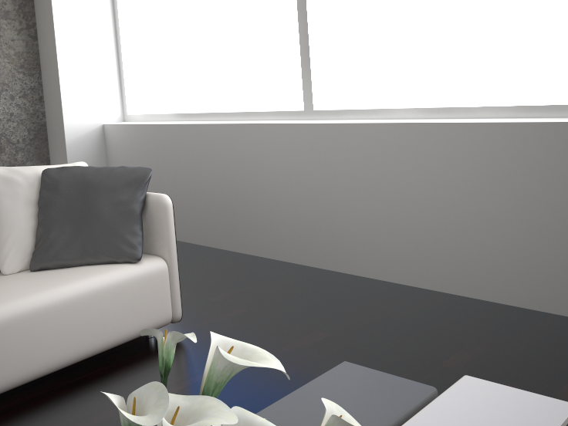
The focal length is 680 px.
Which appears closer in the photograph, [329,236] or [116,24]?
[329,236]

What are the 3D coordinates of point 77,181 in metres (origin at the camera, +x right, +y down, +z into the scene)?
(-0.97, -0.14, 3.14)

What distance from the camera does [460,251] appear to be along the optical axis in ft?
11.4

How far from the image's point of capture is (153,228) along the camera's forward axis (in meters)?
3.15

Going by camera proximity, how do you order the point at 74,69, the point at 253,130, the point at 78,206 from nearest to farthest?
the point at 78,206 < the point at 253,130 < the point at 74,69

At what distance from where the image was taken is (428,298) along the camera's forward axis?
3.51 metres

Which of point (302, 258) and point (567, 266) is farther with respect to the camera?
point (302, 258)

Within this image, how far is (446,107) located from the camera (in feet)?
11.7

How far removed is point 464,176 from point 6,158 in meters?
3.56

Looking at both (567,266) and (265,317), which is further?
(265,317)

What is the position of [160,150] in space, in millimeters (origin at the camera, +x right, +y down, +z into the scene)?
(-922, -461, 5004)

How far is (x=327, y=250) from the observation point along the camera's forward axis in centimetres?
406

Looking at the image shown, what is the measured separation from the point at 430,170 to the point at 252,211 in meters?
1.36

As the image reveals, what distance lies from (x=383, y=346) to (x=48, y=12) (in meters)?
3.74

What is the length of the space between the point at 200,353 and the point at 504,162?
1.63 meters

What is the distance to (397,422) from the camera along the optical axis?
1735mm

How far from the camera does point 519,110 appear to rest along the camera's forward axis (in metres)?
3.32

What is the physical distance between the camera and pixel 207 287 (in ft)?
12.8

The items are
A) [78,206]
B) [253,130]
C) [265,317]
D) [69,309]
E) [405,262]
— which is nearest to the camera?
[69,309]

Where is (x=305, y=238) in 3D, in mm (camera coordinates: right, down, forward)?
(131, 147, 4163)

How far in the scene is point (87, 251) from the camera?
3.03m

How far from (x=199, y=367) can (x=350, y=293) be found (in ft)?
3.54

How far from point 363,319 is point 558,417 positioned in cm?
159
